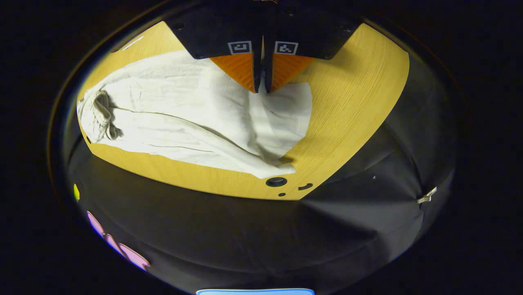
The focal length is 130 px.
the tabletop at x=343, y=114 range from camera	6.6 inches.
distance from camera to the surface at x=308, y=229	11.9 inches.
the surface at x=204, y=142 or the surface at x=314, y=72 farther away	The surface at x=204, y=142.
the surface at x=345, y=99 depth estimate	5.8 inches.
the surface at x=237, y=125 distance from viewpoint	6.5 inches.
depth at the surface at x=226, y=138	7.5 inches.
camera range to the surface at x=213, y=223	10.8 inches.
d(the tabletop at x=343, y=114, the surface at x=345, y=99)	1.1 inches.
